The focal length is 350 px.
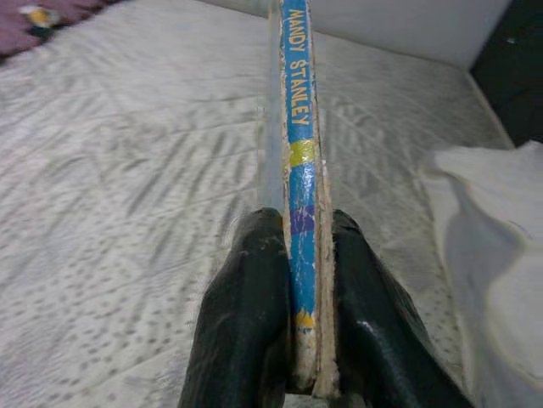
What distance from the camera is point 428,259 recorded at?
57.8 centimetres

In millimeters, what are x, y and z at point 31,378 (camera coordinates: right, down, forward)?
(-248, 181, 358)

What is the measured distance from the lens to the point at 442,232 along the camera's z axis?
0.57 meters

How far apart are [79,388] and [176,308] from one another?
0.412 ft

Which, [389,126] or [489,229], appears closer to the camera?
[489,229]

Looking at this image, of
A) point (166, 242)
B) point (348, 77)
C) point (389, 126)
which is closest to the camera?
point (166, 242)

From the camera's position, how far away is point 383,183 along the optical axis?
69.8 centimetres

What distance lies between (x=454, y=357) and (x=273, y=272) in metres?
0.51

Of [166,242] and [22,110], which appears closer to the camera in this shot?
[166,242]

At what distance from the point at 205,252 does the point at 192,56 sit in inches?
25.91

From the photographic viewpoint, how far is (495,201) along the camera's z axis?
0.51 metres

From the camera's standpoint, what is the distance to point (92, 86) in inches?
30.03

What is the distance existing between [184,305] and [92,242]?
0.16 meters

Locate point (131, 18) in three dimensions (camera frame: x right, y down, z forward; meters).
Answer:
(-0.431, -0.567, 1.054)

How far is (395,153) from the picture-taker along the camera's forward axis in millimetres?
786

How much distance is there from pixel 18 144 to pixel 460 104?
1.10 metres

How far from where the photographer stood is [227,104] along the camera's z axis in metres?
0.80

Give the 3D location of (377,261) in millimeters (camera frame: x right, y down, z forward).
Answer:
(21, 11, 68)

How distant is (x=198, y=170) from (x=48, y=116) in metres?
0.32

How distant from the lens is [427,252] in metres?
0.59

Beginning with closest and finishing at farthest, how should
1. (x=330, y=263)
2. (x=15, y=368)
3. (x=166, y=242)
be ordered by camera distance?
(x=330, y=263) < (x=15, y=368) < (x=166, y=242)

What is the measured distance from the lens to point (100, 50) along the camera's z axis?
0.88 m

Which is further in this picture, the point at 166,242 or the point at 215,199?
the point at 215,199
